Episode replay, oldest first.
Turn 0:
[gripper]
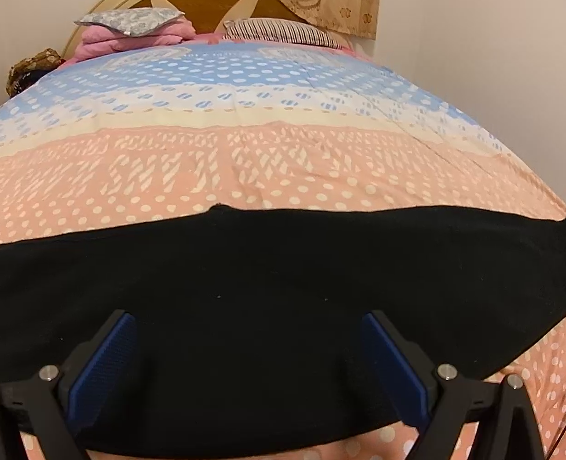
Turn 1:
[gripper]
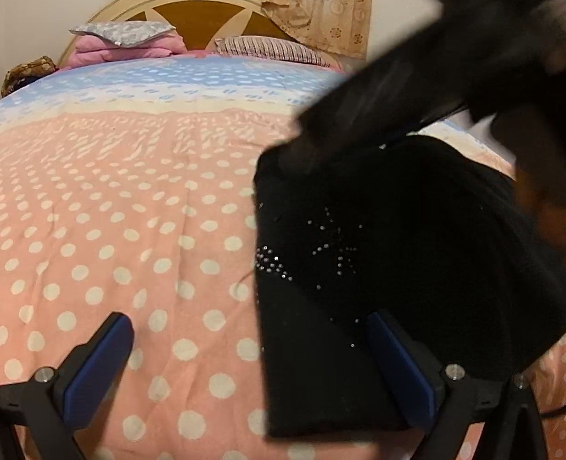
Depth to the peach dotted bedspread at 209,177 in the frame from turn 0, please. Seen from the camera, the peach dotted bedspread at 209,177 in the frame from turn 0 lies at a depth of 26.7 centimeters.
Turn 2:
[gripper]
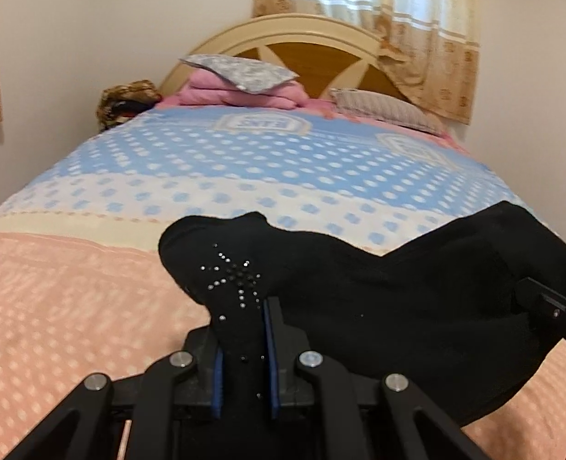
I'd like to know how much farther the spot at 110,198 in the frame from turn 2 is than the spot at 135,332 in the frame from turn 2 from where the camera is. Depth-wise, the spot at 110,198 in the frame from turn 2 exceeds the spot at 135,332 in the frame from turn 2 by 18.6 centimeters.
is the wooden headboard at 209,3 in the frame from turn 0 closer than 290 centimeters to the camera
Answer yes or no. Yes
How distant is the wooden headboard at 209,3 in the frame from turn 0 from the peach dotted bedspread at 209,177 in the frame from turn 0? The 3D distance between the peach dotted bedspread at 209,177 in the frame from turn 0 and the wooden headboard at 209,3 in the frame from turn 0 comes to 159.2 centimeters.
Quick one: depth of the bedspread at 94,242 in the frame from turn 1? Relative to the camera, the bedspread at 94,242 in the frame from turn 1 sits at a depth of 13.1 centimeters.
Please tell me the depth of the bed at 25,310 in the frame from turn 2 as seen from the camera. The estimated depth of the bed at 25,310 in the frame from turn 2 from the camera is 20.2 centimeters.
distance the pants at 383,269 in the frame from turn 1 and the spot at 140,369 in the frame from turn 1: As the crow flies, the pants at 383,269 in the frame from turn 1 to the spot at 140,369 in the frame from turn 1 is 11.9 centimeters.
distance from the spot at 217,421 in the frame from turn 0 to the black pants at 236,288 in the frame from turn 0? The distance of the spot at 217,421 in the frame from turn 0 from the black pants at 236,288 in the frame from turn 0 is about 8.2 centimeters.
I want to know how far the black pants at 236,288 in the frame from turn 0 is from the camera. The z-distance from the camera to the black pants at 236,288 in the frame from turn 0 is 17.0 centimeters.
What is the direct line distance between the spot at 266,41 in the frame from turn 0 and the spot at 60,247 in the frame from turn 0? distance from the spot at 266,41 in the frame from turn 0 to the spot at 60,247 in the frame from turn 0 is roughly 137.1 centimeters
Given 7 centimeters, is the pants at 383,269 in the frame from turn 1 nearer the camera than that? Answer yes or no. No
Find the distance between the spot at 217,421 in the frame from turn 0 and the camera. The range from the camera to the spot at 217,421 in the frame from turn 0 is 11.3 centimeters.
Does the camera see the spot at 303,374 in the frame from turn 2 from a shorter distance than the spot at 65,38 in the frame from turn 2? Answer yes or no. Yes
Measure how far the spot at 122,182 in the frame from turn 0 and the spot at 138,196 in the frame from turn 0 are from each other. The spot at 122,182 in the frame from turn 0 and the spot at 138,196 in the frame from turn 0 sit about 3.4 centimeters from each other.
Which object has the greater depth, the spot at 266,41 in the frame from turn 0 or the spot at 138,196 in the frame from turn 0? Depth comparison of the spot at 266,41 in the frame from turn 0 and the spot at 138,196 in the frame from turn 0: the farther is the spot at 266,41 in the frame from turn 0.
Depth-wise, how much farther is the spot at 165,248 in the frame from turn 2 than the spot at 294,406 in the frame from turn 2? The offset in depth of the spot at 165,248 in the frame from turn 2 relative to the spot at 294,406 in the frame from turn 2 is 7.6 centimeters.
